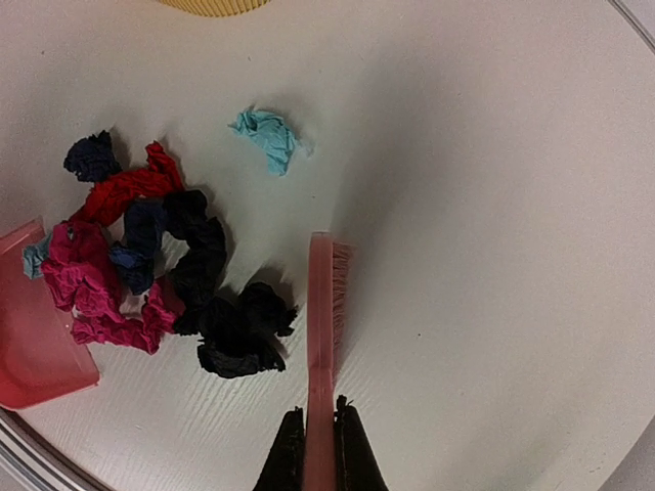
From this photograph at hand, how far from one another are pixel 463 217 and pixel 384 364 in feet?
0.390

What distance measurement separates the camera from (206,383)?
0.241m

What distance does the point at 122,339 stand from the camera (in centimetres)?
21.9

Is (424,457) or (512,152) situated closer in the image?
(512,152)

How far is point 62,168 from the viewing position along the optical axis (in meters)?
0.223

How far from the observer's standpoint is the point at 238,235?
0.758 feet

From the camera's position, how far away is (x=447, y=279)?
23.7 cm

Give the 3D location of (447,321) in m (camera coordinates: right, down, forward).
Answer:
(0.092, 0.055, 0.239)

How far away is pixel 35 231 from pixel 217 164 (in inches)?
6.84

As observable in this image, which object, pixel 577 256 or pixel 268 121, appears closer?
pixel 268 121

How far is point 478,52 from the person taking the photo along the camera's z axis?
0.725 feet

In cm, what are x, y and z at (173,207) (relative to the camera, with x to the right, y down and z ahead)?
(-9.5, -2.5, 21.3)

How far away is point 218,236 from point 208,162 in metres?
0.053

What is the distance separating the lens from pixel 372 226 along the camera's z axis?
23.2 centimetres

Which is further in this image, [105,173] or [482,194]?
[482,194]

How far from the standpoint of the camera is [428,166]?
229 millimetres

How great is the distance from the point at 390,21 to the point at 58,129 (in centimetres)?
27.2

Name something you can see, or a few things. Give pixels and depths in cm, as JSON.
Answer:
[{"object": "black wad", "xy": [239, 329], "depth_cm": 21.9}]
